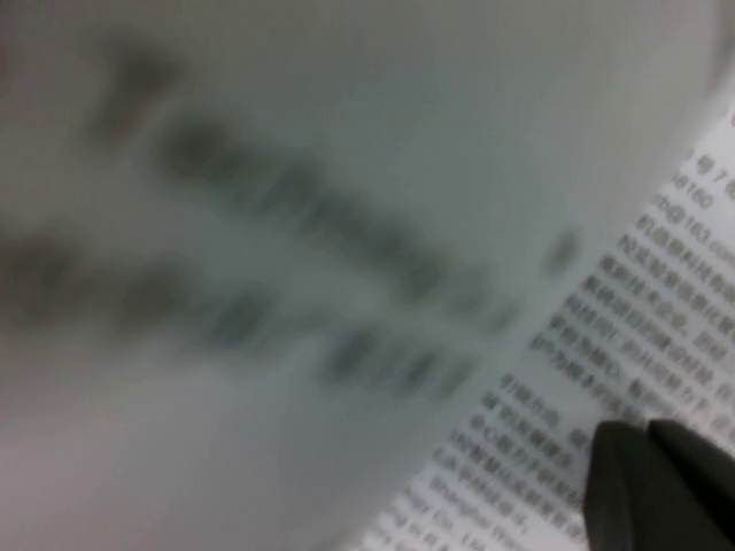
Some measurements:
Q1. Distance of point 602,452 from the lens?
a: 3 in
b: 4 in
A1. b

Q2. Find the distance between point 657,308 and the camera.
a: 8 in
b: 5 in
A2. b

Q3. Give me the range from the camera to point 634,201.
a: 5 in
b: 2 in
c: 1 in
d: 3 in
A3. a

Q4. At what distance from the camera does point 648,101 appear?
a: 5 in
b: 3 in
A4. a

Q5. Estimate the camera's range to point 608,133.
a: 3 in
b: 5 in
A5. b

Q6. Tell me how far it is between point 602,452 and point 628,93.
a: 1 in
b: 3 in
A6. b

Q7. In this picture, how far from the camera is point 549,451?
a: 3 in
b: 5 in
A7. b

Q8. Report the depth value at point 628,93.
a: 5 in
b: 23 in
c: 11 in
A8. a

